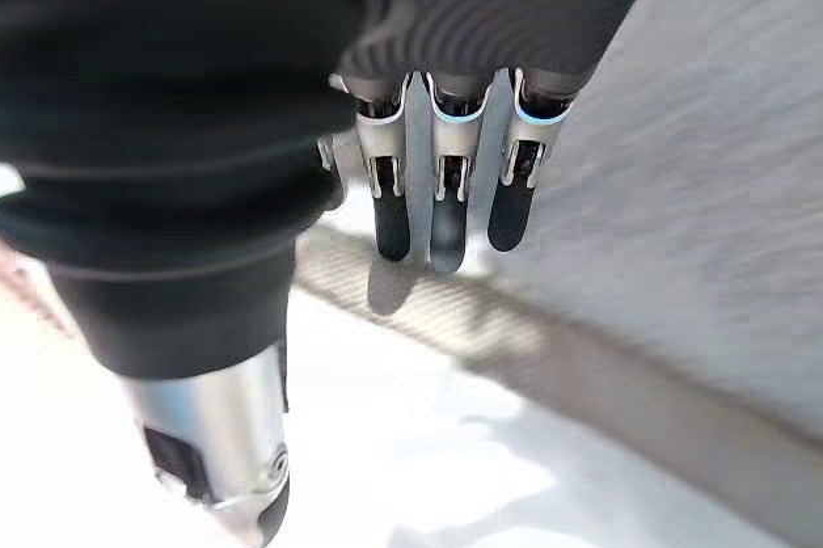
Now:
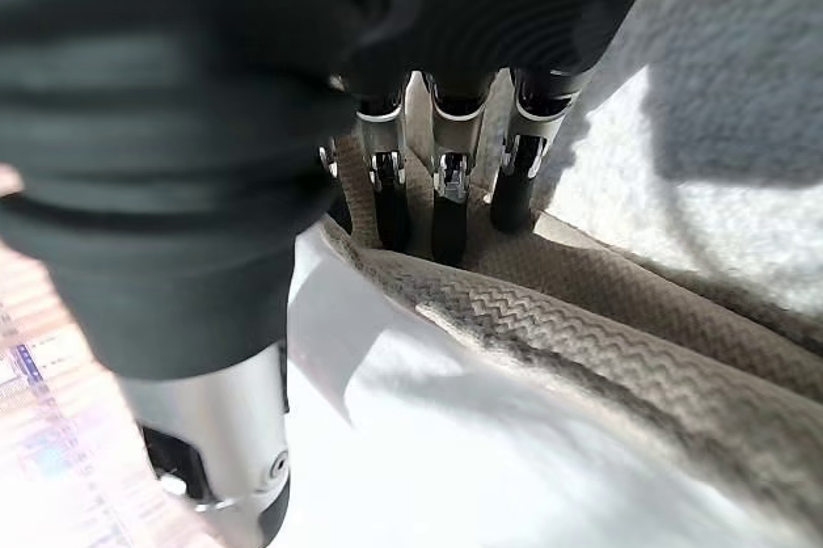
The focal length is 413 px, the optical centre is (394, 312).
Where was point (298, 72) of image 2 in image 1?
on the gripper
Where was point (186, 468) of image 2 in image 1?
on the gripper
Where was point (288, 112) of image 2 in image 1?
on the gripper
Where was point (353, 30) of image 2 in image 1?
on the gripper
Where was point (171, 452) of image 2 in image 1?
on the gripper
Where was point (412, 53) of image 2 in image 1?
on the gripper
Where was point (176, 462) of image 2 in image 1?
on the gripper
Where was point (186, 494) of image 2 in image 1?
on the gripper
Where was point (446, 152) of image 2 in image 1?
on the gripper
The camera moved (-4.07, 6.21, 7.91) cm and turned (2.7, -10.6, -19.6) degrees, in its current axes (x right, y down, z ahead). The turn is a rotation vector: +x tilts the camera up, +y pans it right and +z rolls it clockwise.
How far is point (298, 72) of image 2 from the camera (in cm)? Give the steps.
Match in image 1: it moves with the camera, so can't triangulate
Depth ≈ 5.1 cm
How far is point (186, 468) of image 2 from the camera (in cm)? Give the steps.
Match in image 1: it moves with the camera, so can't triangulate
Depth ≈ 7.3 cm
